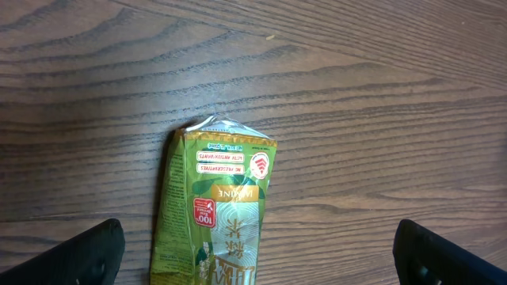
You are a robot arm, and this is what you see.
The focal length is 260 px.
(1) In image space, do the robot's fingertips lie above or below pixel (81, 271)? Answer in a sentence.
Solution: The robot's fingertips appear above pixel (81, 271) in the picture.
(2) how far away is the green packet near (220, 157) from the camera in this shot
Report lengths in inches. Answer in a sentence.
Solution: The camera is 5.2 in from the green packet.
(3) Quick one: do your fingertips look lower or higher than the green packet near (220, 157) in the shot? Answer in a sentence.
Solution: In the shot, the fingertips appear lower than the green packet near (220, 157).
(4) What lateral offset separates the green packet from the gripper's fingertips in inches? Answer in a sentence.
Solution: I'd say 0.7 in to the left.
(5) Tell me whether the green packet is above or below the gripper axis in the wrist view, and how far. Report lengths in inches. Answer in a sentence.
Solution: Go 0.3 in up.
